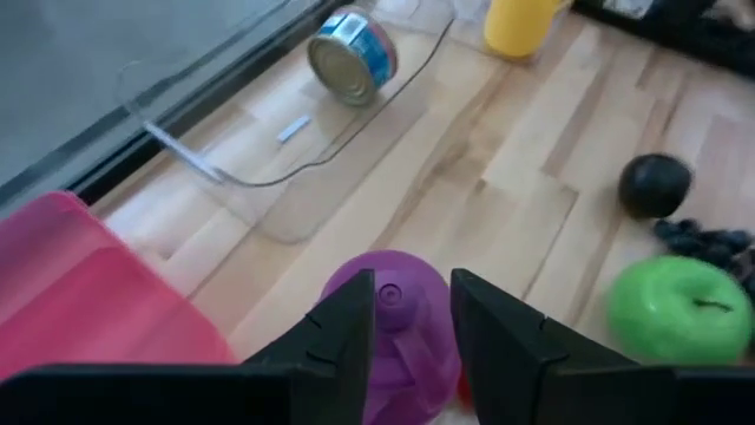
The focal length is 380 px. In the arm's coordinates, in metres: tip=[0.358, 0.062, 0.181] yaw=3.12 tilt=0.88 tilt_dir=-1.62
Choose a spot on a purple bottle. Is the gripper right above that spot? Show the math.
Purple bottle: pixel (415, 371)
Spot straight below the gripper: (413, 289)
Gap right in the image ≈ 0.001 m
Gap up in the image ≈ -0.021 m
Image right, in the arm's axes = (cos(yaw), sin(yaw)) = (cos(3.12), sin(3.12)) = (-1.000, 0.022)
Image up, in the arm's axes = (-sin(yaw), cos(yaw)) = (-0.022, -1.000)
Move = gap right · image right + gap up · image up = 0.001 · (-1.000, 0.022) + (-0.021) · (-0.022, -1.000) = (-0.001, 0.021) m
New position = tip + move = (0.358, 0.062) + (-0.001, 0.021) = (0.357, 0.083) m
Length of the move = √((-0.001)² + 0.021²) = 0.021 m
Lined up (within 0.02 m)? 0.021 ≥ 0.02, so no
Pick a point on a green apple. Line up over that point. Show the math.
Green apple: pixel (680, 308)
Spot straight below the gripper: (413, 289)
Gap right in the image ≈ 0.189 m
Gap up in the image ≈ 0.034 m, after correcting for the viewing angle (in raw pixels, the point is below the landing spot)
Image right, in the arm's axes = (cos(yaw), sin(yaw)) = (cos(3.12), sin(3.12)) = (-1.000, 0.022)
Image up, in the arm's axes = (-sin(yaw), cos(yaw)) = (-0.022, -1.000)
Move = gap right · image right + gap up · image up = 0.189 · (-1.000, 0.022) + 0.034 · (-0.022, -1.000) = (-0.190, -0.030) m
New position = tip + move = (0.358, 0.062) + (-0.190, -0.030) = (0.168, 0.032) m
Length of the move = √((-0.190)² + (-0.030)²) = 0.192 m
Lined up before the move (within 0.02 m)? 0.192 ≥ 0.02, so no
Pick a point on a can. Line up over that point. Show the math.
Can: pixel (349, 48)
Spot straight below the gripper: (413, 289)
Gap right in the image ≈ -0.035 m
Gap up in the image ≈ 0.262 m
Image right, in the arm's axes = (cos(yaw), sin(yaw)) = (cos(3.12), sin(3.12)) = (-1.000, 0.022)
Image up, in the arm's axes = (-sin(yaw), cos(yaw)) = (-0.022, -1.000)
Move = gap right · image right + gap up · image up = -0.035 · (-1.000, 0.022) + 0.262 · (-0.022, -1.000) = (0.029, -0.263) m
New position = tip + move = (0.358, 0.062) + (0.029, -0.263) = (0.387, -0.201) m
Length of the move = √(0.029² + (-0.263)²) = 0.265 m
Lined up before the move (within 0.02 m)? 0.265 ≥ 0.02, so no
